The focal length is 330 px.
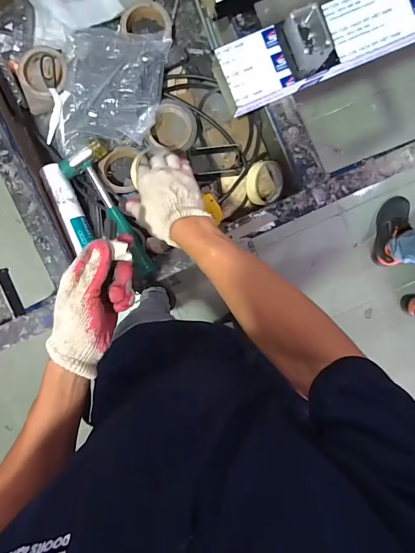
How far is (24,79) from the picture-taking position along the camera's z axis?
24.15 inches

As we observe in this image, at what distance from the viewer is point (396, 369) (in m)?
1.78

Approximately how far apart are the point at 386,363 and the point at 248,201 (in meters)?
1.46

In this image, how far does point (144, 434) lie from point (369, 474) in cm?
17.6

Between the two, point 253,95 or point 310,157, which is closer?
point 253,95

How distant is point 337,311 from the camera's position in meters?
1.51

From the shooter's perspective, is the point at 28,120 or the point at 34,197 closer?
the point at 34,197

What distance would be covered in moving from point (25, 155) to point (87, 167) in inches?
6.19

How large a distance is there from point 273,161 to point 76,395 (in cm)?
55.3

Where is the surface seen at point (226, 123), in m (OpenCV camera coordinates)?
(0.037, -0.319, 0.675)

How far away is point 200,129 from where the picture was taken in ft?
2.20

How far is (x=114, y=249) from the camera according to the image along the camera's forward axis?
381 millimetres

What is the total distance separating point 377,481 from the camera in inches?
9.09

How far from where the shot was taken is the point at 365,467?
246 millimetres

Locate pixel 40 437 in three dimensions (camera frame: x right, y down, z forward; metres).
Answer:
(-0.182, 0.171, 0.360)

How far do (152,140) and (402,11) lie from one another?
469 millimetres

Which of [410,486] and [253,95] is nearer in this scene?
[410,486]

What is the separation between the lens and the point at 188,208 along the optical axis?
1.488 ft

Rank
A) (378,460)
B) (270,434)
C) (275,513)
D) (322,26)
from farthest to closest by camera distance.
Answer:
(322,26) → (270,434) → (378,460) → (275,513)

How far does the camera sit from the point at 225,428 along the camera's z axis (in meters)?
0.30

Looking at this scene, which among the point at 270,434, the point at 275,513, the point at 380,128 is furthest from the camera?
the point at 380,128

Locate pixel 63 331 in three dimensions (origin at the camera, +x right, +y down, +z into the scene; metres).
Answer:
(-0.161, 0.059, 0.365)

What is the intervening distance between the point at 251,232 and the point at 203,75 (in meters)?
0.35
